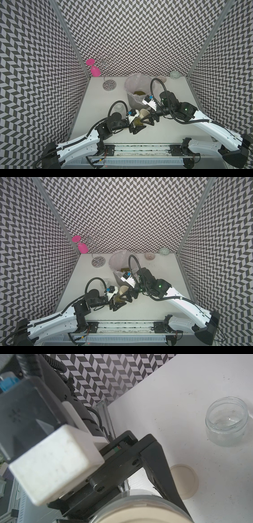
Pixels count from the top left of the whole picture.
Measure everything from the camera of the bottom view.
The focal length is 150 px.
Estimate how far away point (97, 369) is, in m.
0.562
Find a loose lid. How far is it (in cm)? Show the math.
Position in the image: (184, 481)
Opposite edges: (180, 464), (192, 496)
Size in the image = √((192 − 180)² + (496 − 464)²) = 34 px
True size ≈ 7.9 cm
Distance from the camera = focal length × true size ÷ size in the image = 150 × 7.9 ÷ 34 = 34.9 cm
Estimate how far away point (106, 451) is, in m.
0.142
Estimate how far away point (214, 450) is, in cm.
36.5
